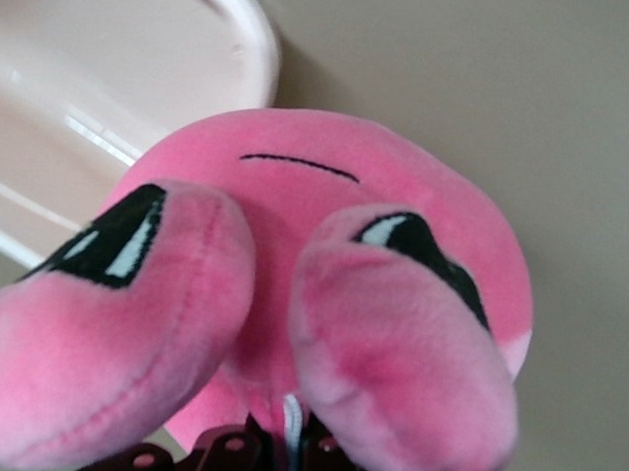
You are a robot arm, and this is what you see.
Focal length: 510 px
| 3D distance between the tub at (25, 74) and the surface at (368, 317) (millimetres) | 468 |
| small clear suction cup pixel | No small clear suction cup in this image. |
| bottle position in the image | Bottle not visible. |
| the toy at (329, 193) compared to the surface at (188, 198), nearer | surface at (188, 198) |
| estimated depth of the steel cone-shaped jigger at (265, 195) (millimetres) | No steel cone-shaped jigger in view. |
